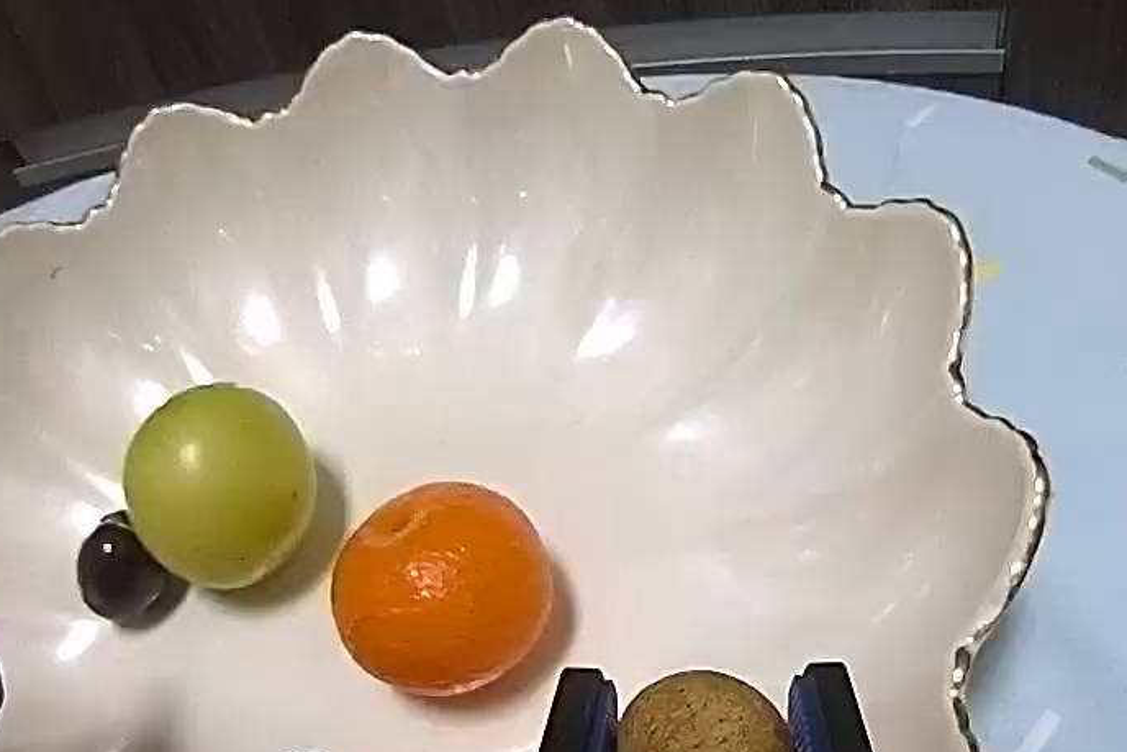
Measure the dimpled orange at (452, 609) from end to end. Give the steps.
True span ~ 4.4 cm
Endpoints: (388, 500), (496, 684)
Span in pixels = sqrt((496 - 388)**2 + (684 - 500)**2) = 213 px
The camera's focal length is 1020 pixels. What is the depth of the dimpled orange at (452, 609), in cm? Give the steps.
Distance = focal length * true span / span in pixels = 1020 * 4.4 / 213 = 21.1 cm
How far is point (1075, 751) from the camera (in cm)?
20.0
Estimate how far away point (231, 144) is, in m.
0.266
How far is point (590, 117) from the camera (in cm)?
26.1
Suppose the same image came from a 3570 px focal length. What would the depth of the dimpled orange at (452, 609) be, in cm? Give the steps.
Distance = focal length * true span / span in pixels = 3570 * 4.4 / 213 = 73.7 cm
